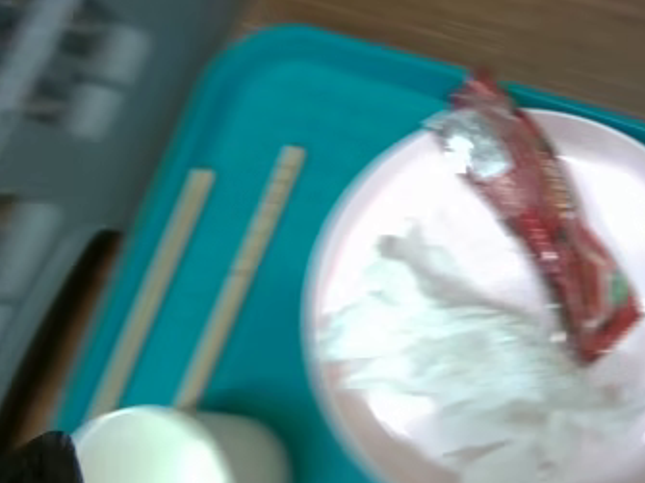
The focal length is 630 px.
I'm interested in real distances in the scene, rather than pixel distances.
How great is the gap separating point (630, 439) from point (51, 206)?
28.2 centimetres

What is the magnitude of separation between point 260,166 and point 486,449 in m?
0.18

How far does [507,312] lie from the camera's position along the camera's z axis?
281 millimetres

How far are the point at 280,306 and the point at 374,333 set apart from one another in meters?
0.05

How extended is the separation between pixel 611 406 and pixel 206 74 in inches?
10.28

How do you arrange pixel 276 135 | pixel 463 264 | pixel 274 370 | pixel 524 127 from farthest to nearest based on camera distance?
1. pixel 276 135
2. pixel 274 370
3. pixel 463 264
4. pixel 524 127

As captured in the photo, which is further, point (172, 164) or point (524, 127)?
point (172, 164)

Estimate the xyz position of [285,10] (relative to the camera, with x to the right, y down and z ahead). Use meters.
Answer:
(-0.020, -0.130, 0.354)

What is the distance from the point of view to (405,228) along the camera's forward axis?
0.977ft

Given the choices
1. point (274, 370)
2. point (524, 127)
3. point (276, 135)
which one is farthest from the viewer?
point (276, 135)

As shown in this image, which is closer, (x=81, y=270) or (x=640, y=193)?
(x=640, y=193)

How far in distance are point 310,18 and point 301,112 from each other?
0.187ft

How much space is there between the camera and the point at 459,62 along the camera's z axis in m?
0.32

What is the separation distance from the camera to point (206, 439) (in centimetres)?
22.7

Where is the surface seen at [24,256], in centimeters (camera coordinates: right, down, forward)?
(-14.0, 0.7, 30.8)

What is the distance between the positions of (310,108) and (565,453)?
209 mm

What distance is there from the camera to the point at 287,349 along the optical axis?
1.028 ft

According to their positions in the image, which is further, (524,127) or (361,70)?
(361,70)

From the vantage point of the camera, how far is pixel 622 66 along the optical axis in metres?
0.29

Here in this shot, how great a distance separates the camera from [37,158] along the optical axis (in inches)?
11.47

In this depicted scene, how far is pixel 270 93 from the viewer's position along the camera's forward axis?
1.128 ft

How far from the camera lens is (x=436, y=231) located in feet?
0.97

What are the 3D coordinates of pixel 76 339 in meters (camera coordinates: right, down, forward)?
(-0.134, 0.054, 0.355)
